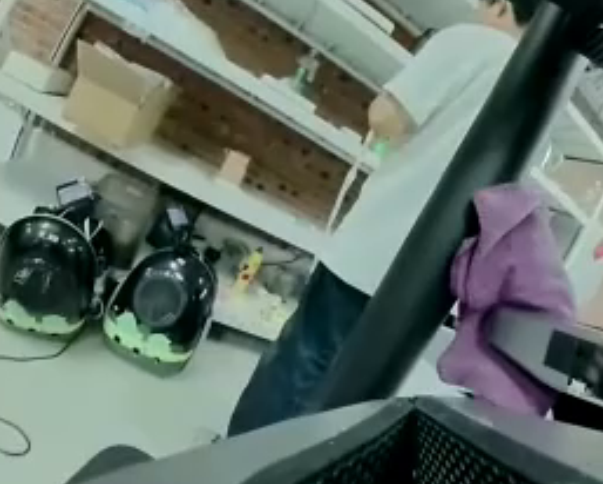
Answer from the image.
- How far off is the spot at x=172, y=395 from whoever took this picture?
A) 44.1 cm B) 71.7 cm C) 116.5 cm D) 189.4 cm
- C
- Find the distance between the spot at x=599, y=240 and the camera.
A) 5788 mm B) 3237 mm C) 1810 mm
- C
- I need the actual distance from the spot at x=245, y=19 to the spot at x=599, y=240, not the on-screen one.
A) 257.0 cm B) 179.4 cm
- A
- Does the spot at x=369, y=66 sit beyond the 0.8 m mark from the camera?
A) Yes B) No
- A
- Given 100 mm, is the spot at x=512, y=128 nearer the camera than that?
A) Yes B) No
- B
